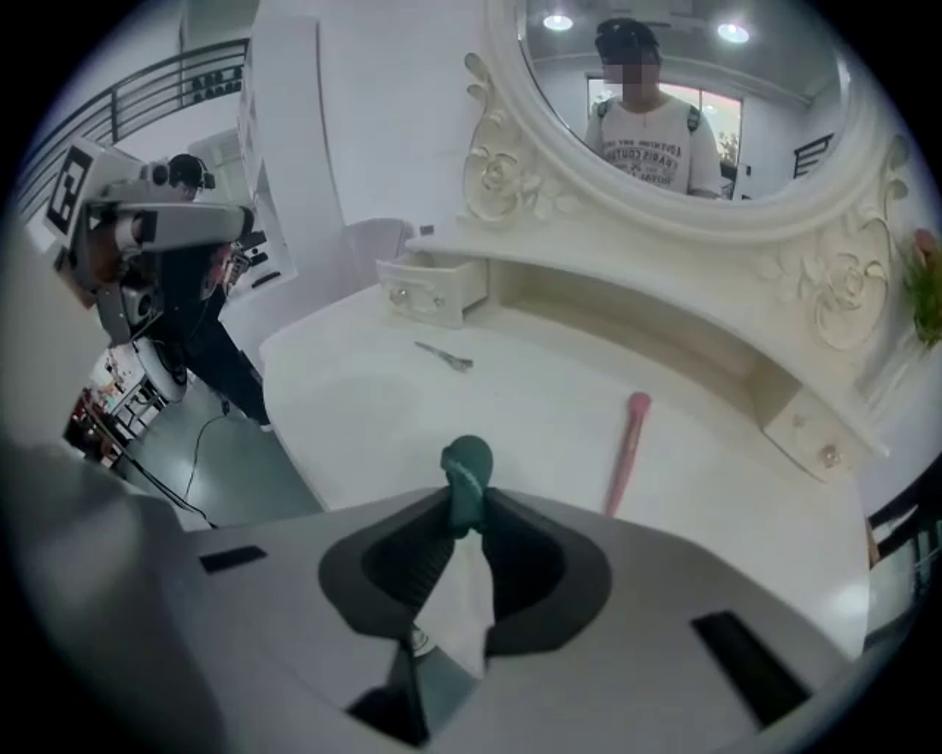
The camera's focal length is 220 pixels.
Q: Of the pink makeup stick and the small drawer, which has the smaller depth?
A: The pink makeup stick
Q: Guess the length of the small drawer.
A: About 15.1 cm
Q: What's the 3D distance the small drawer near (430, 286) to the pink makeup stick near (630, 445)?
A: About 26.5 cm
